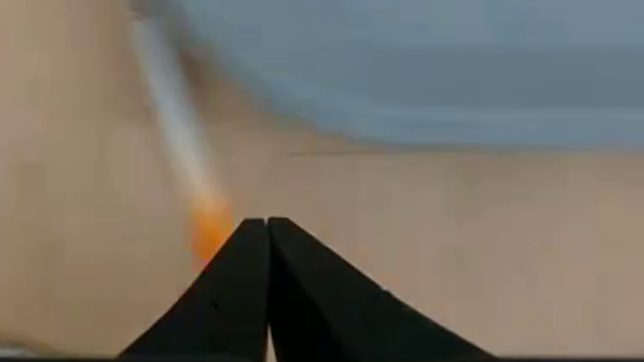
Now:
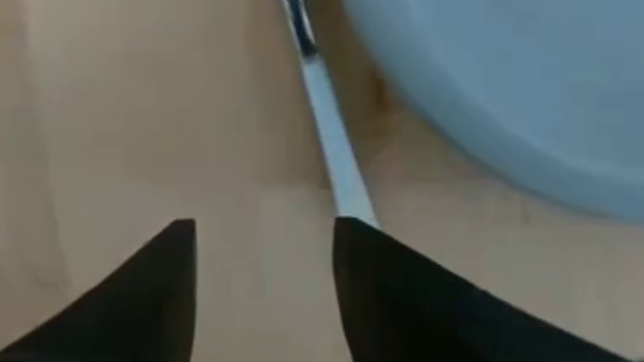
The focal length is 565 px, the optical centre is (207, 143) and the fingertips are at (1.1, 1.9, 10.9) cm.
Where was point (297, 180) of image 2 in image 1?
[137, 119]
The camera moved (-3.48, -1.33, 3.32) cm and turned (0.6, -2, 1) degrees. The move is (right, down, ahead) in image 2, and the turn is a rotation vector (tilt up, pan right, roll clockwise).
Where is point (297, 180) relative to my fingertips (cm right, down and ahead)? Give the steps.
Same point in image 1: (137, 119)
Lens distortion: small
Corrected for the turn = (137, 119) rotated by (-0.6, 2, -1) degrees = (157, 126)
Shift in x = 157 - 297 = -140 px
Pixels from centre = 157 - 207 = -50 px
Depth = (focal length × move right - pixels from centre × move ahead) / shift = (565 × (-3.48) - (-50) × 3.32) / (-140) = (-1966.2 - (-166)) / (-140) = -1800.2 / (-140) = 12.9 cm
Right of the camera = (x - centre x) × depth / focal length = (297 - 207) × 12.9 / 565 = 2.1 cm
Down from the camera = (y - centre y) × depth / focal length = (180 - 143) × 12.9 / 565 = 0.8 cm
From the fingertips = (right, down, depth) - fingertips = (2.1, 0.8, 12.9) - (1.1, 1.9, 10.9) = (1.0, -1.1, 2.0) cm
Between the fingers? no
